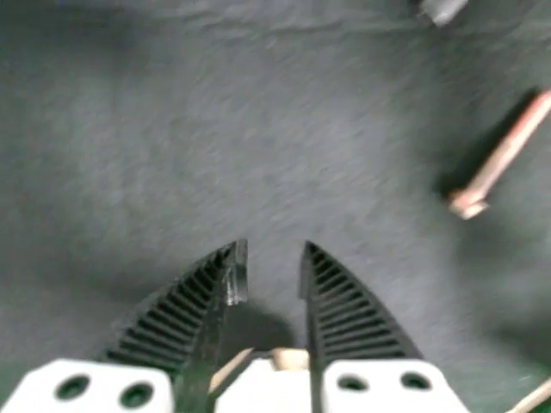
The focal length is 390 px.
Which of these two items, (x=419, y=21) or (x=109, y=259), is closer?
(x=419, y=21)

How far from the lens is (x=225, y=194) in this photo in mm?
219

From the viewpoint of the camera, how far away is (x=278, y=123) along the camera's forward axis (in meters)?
0.20

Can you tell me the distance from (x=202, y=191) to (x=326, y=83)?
88 mm

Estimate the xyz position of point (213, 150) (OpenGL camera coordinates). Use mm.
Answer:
(-30, 28, -210)

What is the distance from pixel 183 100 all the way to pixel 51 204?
9.9 cm

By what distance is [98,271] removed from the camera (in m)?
0.24

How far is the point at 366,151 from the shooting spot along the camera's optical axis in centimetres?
20.8

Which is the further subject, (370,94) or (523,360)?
(523,360)

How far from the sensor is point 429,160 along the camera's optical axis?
0.689 feet

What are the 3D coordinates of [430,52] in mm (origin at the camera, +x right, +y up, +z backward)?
(78, 72, -189)

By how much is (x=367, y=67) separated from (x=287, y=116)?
45 millimetres

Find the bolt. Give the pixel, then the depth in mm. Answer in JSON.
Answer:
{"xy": [498, 158], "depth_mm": 201}

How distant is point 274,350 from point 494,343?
14.6cm

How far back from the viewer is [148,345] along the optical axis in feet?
0.28

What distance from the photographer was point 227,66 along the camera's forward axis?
19.3 centimetres

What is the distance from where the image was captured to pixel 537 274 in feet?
0.78

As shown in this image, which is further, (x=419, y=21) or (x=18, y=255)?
(x=18, y=255)
